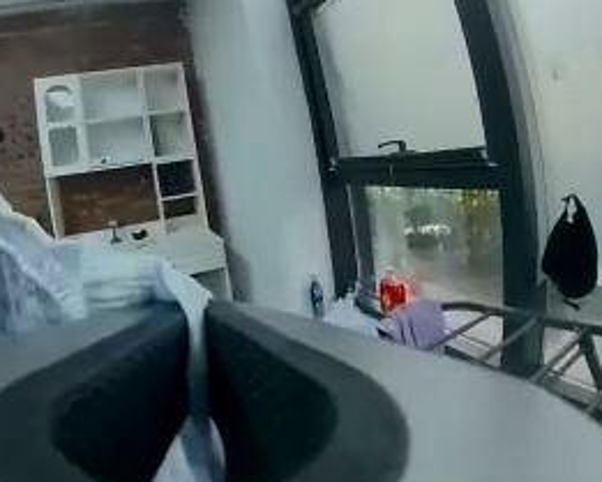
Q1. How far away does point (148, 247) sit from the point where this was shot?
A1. 202.7 centimetres

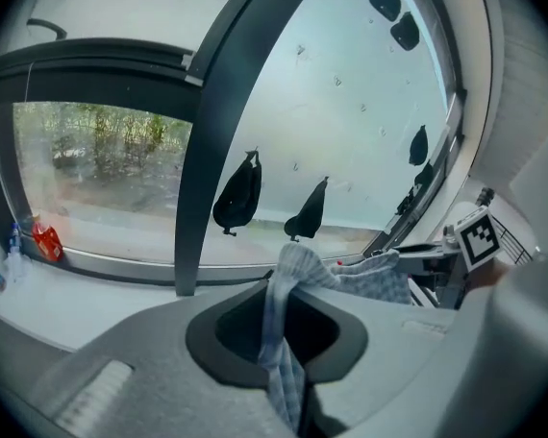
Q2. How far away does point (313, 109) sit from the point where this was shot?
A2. 35.6 centimetres

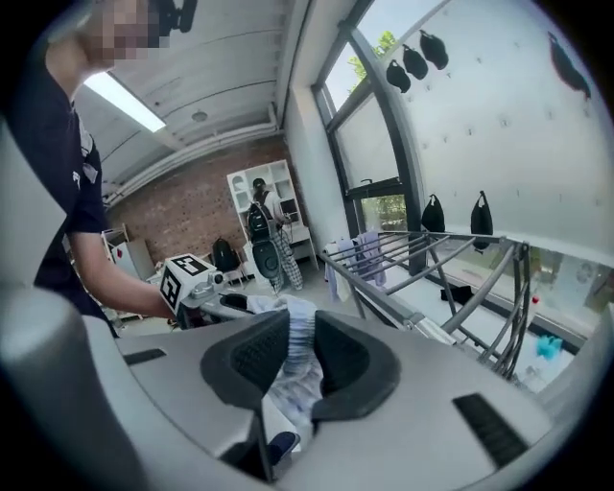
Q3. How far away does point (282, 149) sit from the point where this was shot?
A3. 236.3 centimetres

